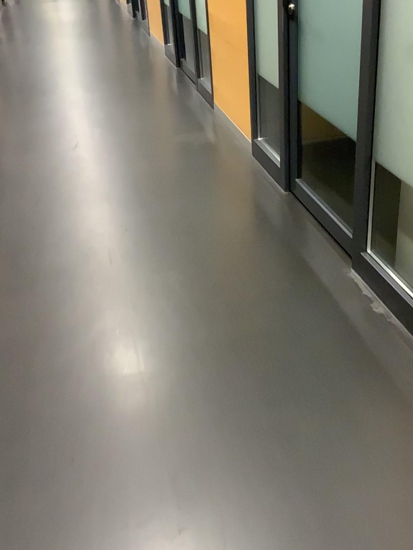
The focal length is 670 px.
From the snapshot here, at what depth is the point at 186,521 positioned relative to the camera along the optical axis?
1.74 m

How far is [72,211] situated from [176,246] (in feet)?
2.39

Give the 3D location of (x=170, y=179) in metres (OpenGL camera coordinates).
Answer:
(-0.20, 0.54, -3.81)

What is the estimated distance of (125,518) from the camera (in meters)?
1.77

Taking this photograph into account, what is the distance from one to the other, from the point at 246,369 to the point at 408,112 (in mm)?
1007

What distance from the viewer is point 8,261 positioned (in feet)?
10.1

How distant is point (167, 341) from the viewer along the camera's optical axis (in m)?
2.45

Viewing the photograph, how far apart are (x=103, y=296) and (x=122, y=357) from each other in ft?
1.41

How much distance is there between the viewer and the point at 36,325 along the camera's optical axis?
260 cm

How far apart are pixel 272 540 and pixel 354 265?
1411 mm

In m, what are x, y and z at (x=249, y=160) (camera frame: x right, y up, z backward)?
(0.26, 0.69, -4.01)

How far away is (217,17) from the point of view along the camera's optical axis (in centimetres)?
434

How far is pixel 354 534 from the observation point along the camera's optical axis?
1.67 meters

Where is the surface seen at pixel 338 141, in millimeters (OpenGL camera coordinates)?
(755, 765, -3803)

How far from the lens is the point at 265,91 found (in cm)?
363

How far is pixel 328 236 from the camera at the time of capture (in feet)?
10.0

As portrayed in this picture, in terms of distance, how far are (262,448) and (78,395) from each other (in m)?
0.65
